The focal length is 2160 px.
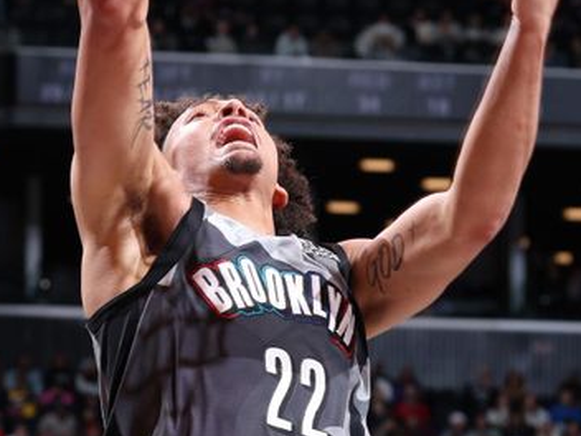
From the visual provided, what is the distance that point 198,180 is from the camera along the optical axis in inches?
193

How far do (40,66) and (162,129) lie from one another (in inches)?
1055

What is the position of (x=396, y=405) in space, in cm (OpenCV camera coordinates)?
(141, 249, 2868)

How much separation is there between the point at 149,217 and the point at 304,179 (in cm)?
124

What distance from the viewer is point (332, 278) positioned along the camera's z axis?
4834 millimetres

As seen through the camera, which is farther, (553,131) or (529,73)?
(553,131)

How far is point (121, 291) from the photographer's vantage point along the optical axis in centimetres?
461

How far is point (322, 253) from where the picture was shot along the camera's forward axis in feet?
16.1

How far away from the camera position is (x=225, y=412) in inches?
176

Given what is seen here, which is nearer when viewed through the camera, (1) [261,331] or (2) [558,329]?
(1) [261,331]

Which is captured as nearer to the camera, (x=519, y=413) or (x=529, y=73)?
(x=529, y=73)

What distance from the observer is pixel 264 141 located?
4.93 metres

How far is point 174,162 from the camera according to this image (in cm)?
498

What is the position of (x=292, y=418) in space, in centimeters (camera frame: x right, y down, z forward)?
(1, 42, 452)

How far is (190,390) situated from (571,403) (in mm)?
26428

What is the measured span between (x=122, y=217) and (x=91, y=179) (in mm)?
155

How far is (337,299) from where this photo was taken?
479 centimetres

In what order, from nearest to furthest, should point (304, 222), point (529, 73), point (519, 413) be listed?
point (529, 73) < point (304, 222) < point (519, 413)

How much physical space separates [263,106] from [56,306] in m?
28.6

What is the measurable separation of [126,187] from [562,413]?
25.9 meters

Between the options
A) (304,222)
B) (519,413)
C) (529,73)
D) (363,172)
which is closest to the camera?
(529,73)

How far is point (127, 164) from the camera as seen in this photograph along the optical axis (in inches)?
176

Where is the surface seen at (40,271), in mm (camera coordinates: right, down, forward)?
(-4043, 867, 35005)
